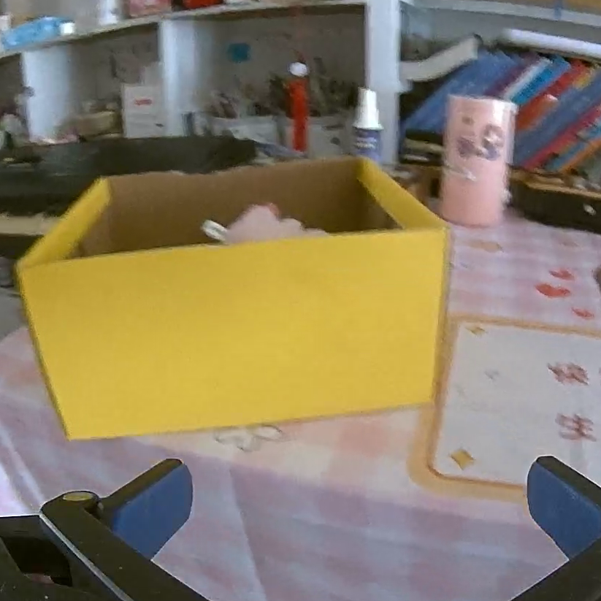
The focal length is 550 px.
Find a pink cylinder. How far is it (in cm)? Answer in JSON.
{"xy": [478, 130], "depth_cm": 61.6}
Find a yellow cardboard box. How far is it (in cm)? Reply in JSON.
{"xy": [158, 327], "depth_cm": 27.8}
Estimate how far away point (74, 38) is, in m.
0.891
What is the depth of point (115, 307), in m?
0.267
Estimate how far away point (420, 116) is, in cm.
80.9
